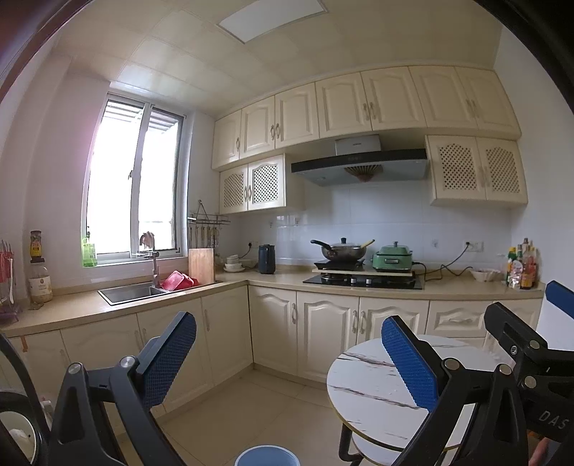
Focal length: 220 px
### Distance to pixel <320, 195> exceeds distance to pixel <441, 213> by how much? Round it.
0.6 metres.

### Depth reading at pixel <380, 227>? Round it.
1.9 metres.

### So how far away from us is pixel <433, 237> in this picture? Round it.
1.7 metres.

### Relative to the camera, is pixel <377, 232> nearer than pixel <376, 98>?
Nope.

